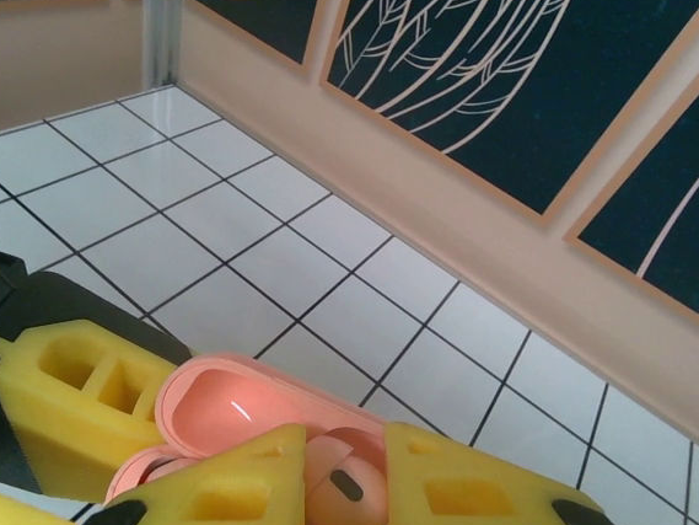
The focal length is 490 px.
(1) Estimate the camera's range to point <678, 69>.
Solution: About 41.9 centimetres
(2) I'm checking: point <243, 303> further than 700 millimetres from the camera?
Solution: No
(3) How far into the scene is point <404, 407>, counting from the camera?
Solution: About 44.9 centimetres
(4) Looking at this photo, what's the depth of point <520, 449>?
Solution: About 45.5 centimetres
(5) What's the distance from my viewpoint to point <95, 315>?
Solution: About 10.1 centimetres
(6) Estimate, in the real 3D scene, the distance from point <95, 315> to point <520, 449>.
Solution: About 44.6 centimetres
